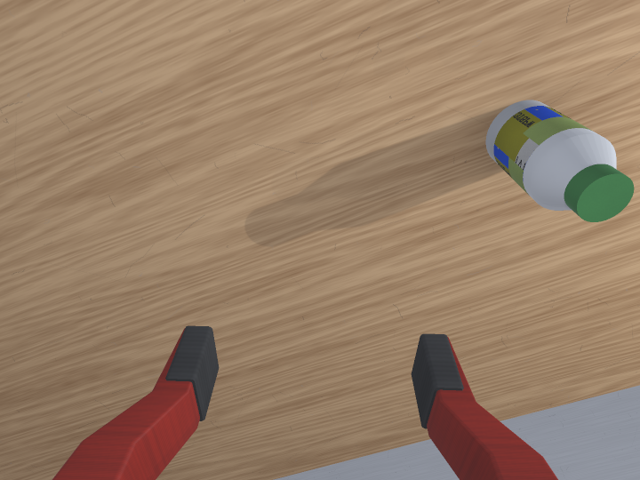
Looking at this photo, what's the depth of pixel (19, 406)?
45.7 cm
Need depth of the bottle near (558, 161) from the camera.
23.6 cm
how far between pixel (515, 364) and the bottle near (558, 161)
30.4 cm
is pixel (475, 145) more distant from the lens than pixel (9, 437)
nope
